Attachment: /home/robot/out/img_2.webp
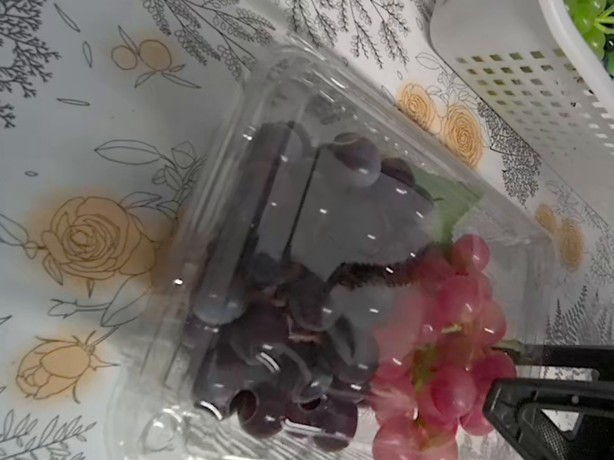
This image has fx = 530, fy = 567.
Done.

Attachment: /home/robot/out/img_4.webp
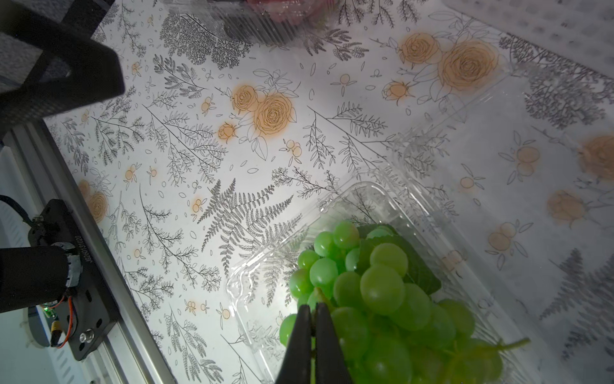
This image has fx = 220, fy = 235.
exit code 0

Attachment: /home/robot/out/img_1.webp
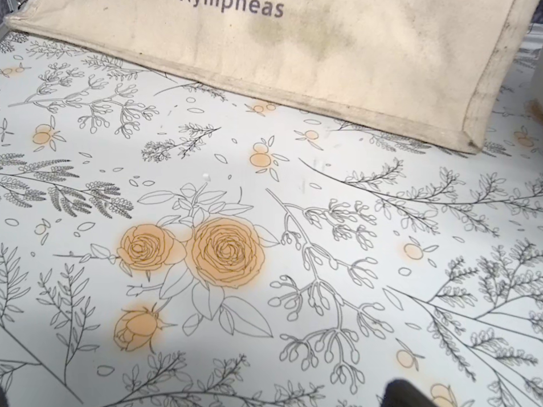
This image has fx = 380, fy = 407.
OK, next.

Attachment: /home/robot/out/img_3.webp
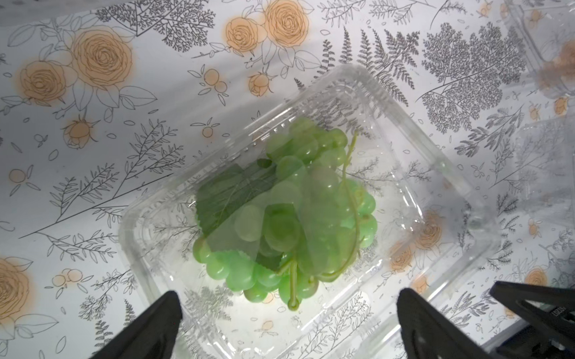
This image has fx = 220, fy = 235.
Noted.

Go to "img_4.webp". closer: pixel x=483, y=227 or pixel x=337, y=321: Pixel x=337, y=321
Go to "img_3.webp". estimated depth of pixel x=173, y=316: 9.2 centimeters
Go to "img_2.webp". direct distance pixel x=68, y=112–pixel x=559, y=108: 23.0 centimeters
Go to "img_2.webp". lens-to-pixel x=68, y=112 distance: 20.1 centimeters
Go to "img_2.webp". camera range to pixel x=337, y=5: 26.5 centimeters
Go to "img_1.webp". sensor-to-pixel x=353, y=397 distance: 17.0 centimeters
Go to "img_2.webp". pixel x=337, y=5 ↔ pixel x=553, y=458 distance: 21.6 centimeters
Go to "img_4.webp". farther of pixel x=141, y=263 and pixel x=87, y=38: Pixel x=141, y=263
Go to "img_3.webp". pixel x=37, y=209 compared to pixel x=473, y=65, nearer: Pixel x=37, y=209
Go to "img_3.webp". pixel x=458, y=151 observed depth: 24.5 centimeters
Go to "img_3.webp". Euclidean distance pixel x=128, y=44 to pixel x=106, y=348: 18.6 centimeters
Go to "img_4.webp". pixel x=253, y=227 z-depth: 20.9 centimeters
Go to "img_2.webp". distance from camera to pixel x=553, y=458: 18.6 centimeters
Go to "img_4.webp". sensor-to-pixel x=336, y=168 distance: 19.2 centimeters
